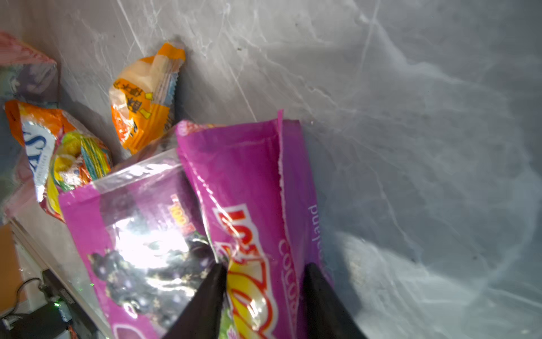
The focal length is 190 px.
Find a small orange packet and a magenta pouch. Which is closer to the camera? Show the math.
Small orange packet: pixel (142, 92), depth: about 12.0 cm
Magenta pouch: pixel (268, 244), depth: about 6.8 cm
Depths: 6.8 < 12.0
Closer: magenta pouch
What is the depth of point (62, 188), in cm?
18.0
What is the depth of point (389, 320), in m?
0.11
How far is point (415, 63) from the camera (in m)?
0.08
